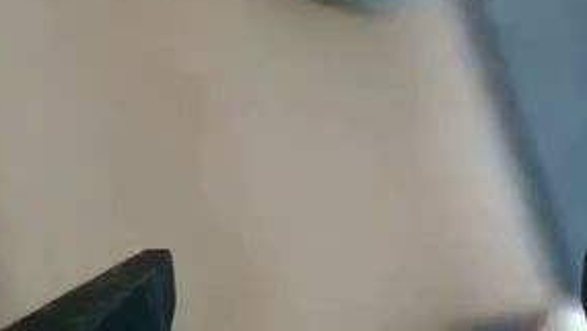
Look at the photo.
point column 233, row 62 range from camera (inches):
7.8
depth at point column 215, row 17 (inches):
7.8
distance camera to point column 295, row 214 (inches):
7.8
